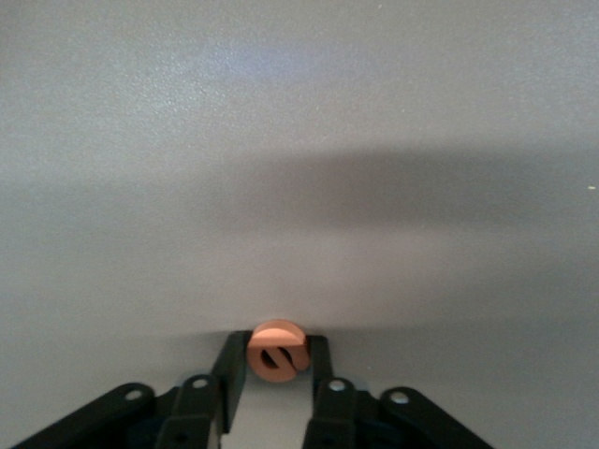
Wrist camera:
Measure the surface at [7, 176] to the surface at [462, 144], straight line.
A: 7.2 inches
B: 3.3 inches
A: 7.2 inches
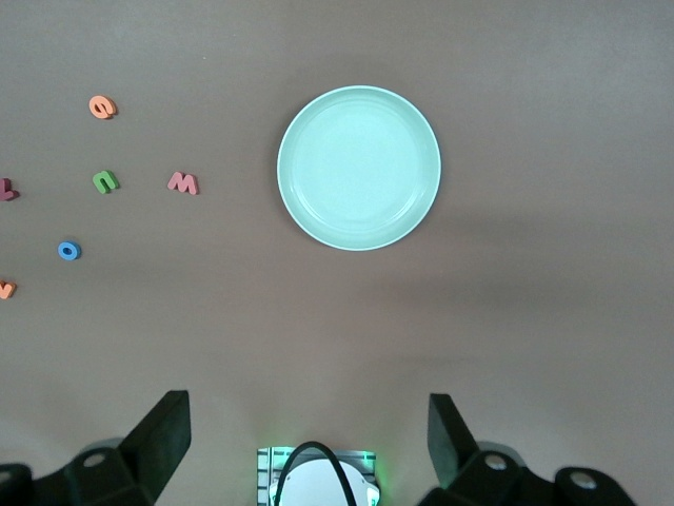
Measure the surface at [186, 343] to the surface at [0, 211], straight line.
A: 24.2 inches
B: 11.6 inches
C: 50.3 inches
B: 11.6 inches
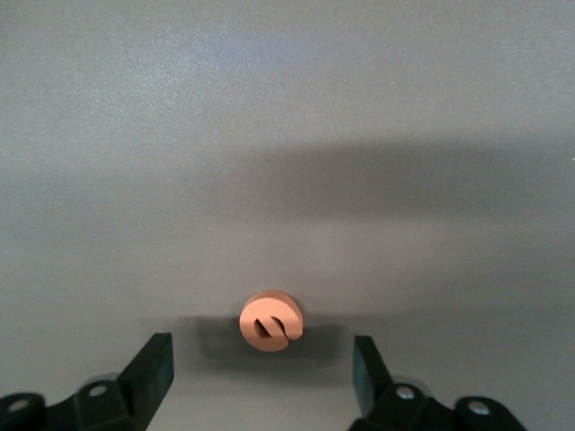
Measure the surface at [48, 123] to the surface at [170, 72], straight line.
A: 1.1 inches
B: 2.2 inches
C: 1.6 inches
D: 3.2 inches
B: 2.2 inches
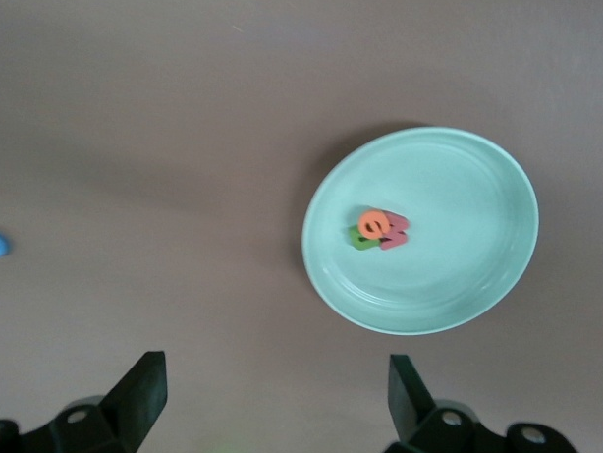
Measure the surface at [565, 370] to the surface at [174, 115], straight line.
A: 56.0 inches
B: 32.6 inches
C: 18.9 inches
C: 18.9 inches
